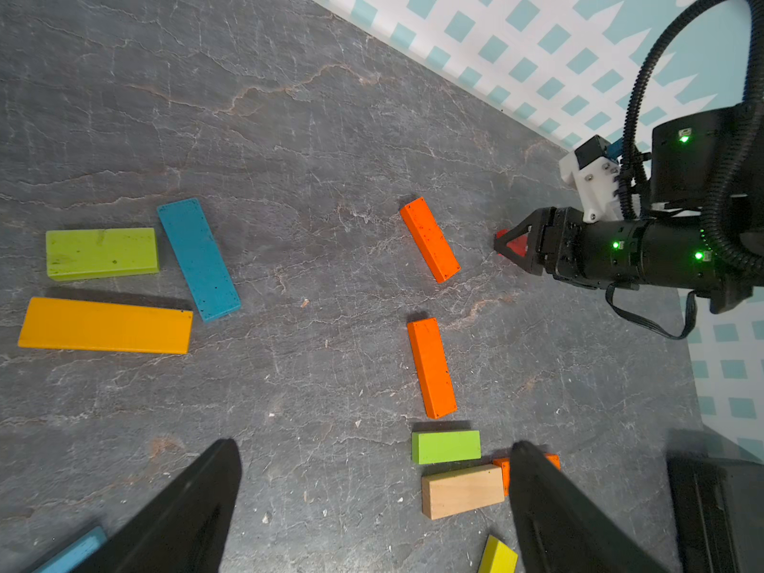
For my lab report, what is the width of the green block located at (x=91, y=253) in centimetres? around 3.1 cm
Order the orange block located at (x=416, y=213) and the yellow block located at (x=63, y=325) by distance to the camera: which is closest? the yellow block
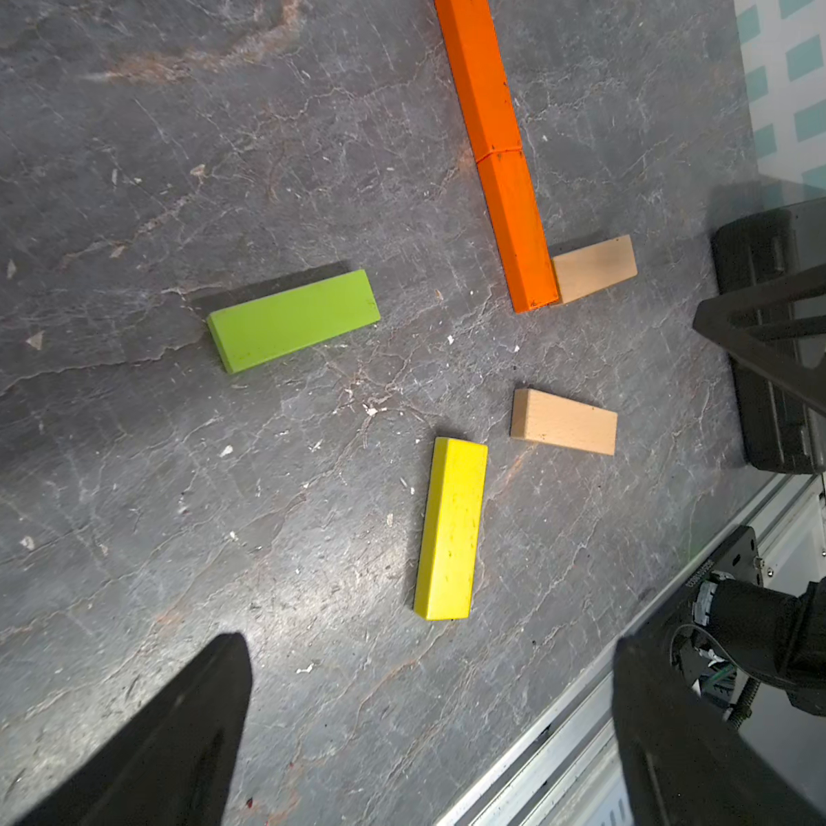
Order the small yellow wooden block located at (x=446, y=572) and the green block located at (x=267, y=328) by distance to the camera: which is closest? the green block
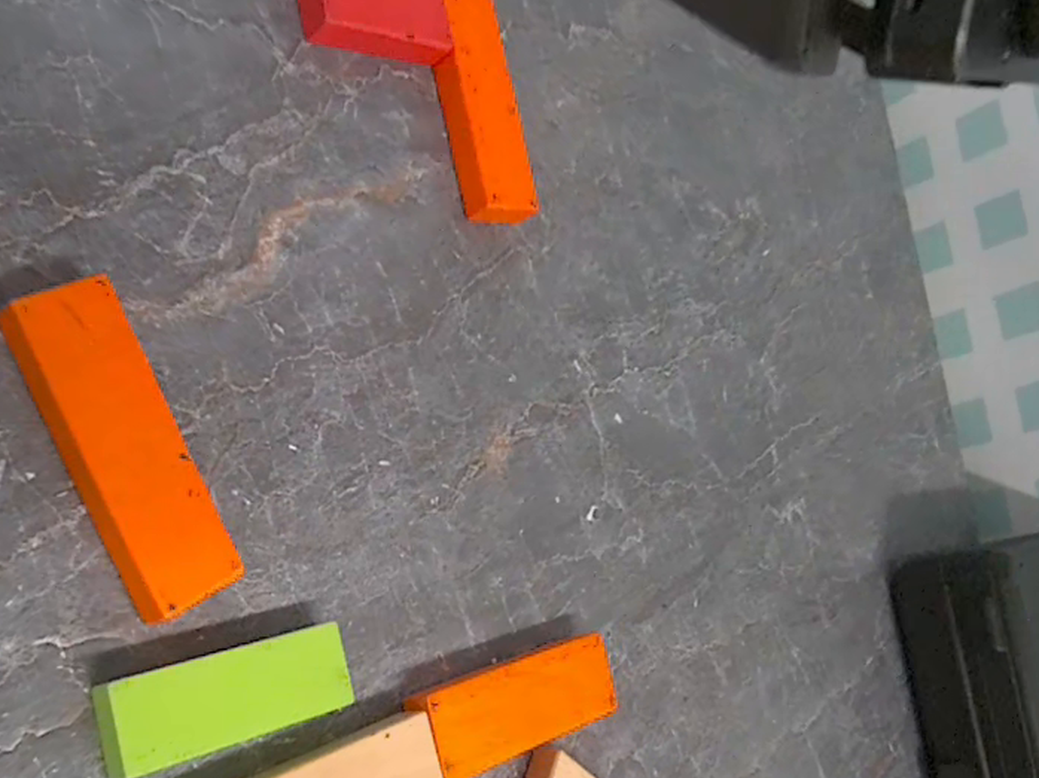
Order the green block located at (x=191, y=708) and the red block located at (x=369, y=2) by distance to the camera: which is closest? the green block
